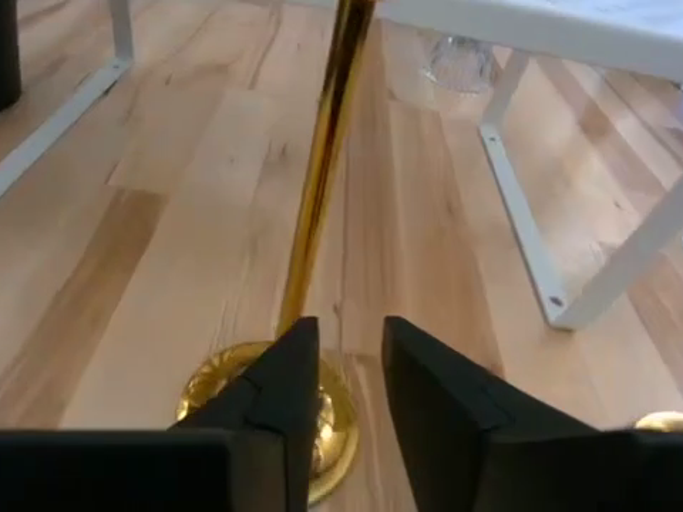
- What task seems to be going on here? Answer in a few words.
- Reaching towards a shiny upright stand
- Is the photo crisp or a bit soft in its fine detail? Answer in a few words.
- A bit soft
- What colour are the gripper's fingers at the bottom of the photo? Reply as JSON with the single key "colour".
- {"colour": "black"}
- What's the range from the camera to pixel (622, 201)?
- about 38.6 cm
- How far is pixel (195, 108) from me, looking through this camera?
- about 35.2 cm
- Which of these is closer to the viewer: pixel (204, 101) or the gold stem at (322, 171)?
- the gold stem at (322, 171)
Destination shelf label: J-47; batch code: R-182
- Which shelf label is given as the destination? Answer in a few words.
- J-47
